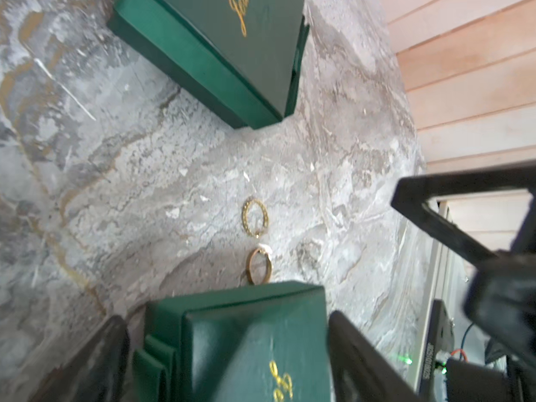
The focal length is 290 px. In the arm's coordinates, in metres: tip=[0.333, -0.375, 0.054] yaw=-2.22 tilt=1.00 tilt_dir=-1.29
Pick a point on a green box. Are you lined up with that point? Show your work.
Green box: at (237, 349)
Spot straight below the gripper: (226, 325)
Error right in the image ≈ 0.004 m
Error up in the image ≈ -0.007 m
Image right, in the arm's axes = (cos(yaw), sin(yaw)) = (cos(-2.22), sin(-2.22)) = (-0.605, -0.797)
Image up, in the arm's axes = (-sin(yaw), cos(yaw)) = (0.797, -0.605)
Move = error right × image right + error up × image up = 0.004 × (-0.605, -0.797) + (-0.007) × (0.797, -0.605) = (-0.008, 0.001) m
New position = tip + move = (0.333, -0.375) + (-0.008, 0.001) = (0.325, -0.374) m
Distance to move = √((-0.008)² + 0.001²) = 0.008 m
Lined up (within 0.02 m)? 0.008 < 0.02, so yes
